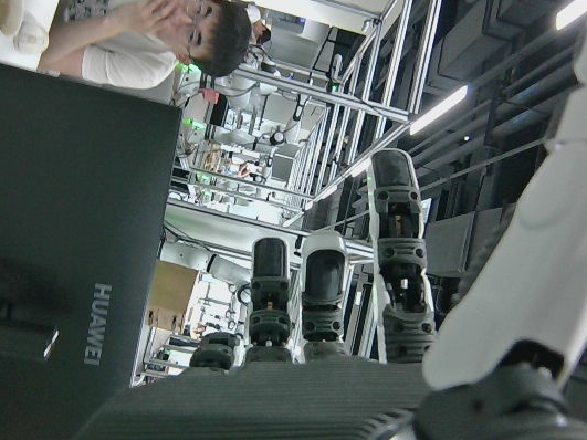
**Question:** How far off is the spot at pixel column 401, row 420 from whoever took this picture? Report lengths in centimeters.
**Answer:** 11 centimeters

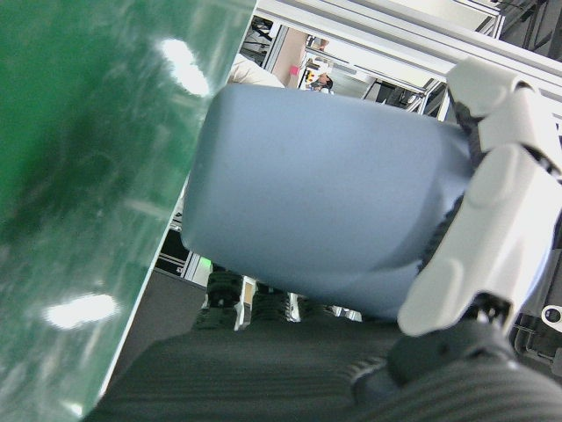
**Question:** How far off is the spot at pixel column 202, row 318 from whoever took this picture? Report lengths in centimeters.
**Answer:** 19 centimeters

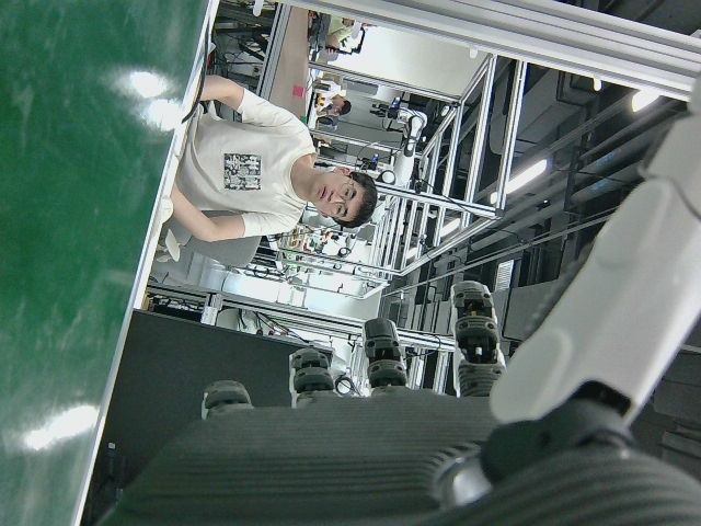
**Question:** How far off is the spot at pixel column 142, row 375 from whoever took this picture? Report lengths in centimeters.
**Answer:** 61 centimeters

